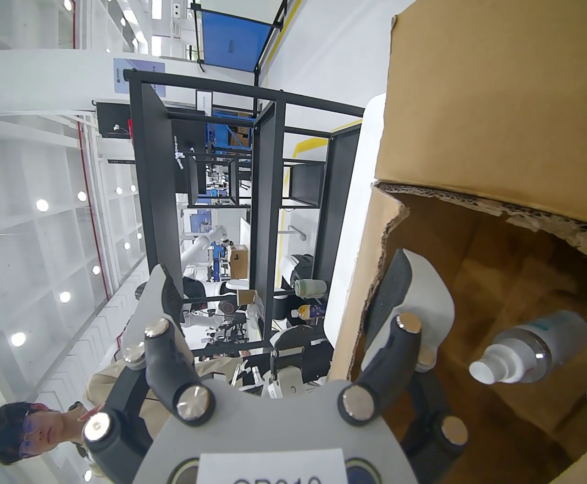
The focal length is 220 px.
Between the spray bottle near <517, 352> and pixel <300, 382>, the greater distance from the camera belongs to pixel <300, 382>.
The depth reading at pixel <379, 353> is 6.7 centimetres.
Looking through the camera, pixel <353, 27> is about 131.0 centimetres away.
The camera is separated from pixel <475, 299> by 24.2 centimetres.
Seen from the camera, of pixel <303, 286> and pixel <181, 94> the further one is pixel <181, 94>.
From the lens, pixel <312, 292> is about 99.2 centimetres away.
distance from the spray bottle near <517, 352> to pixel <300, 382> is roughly 24.1 centimetres
